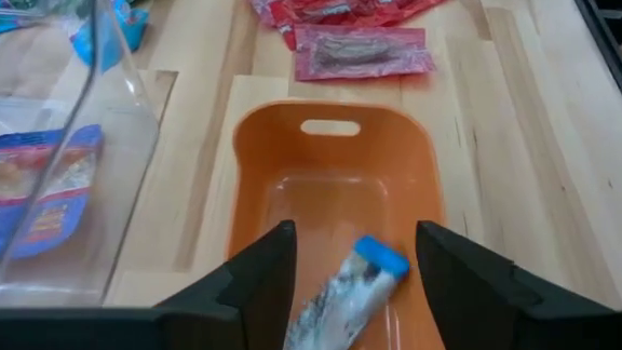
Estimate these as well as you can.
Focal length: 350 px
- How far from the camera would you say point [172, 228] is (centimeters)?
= 22
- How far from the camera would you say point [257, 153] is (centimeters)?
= 20
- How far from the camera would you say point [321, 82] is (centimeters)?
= 28
